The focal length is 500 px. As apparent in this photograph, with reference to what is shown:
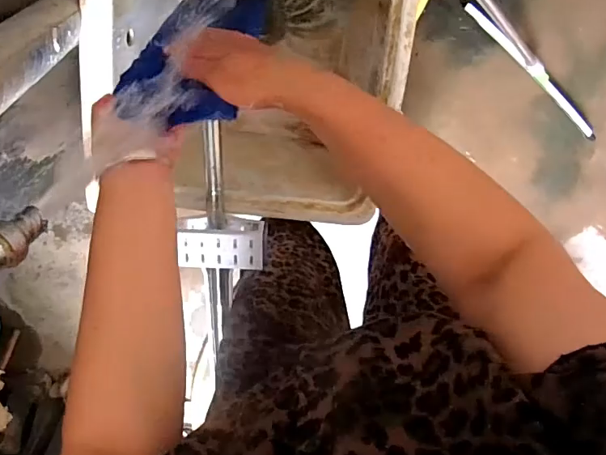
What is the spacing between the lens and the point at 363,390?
0.284 m

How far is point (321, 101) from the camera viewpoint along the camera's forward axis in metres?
0.371

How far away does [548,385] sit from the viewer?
0.666 feet

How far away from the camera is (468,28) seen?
0.983 m

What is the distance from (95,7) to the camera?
498 mm

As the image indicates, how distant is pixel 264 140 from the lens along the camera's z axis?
2.738 ft

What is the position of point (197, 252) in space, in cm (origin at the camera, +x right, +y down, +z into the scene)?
(-13.9, 3.3, 64.4)

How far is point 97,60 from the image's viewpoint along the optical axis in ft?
1.739

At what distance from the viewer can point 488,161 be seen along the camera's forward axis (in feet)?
3.679

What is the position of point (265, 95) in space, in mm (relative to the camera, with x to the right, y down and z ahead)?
(-28, -104, 383)

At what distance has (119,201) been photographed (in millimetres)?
357

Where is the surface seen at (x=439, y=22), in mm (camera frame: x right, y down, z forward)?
(305, -432, 974)
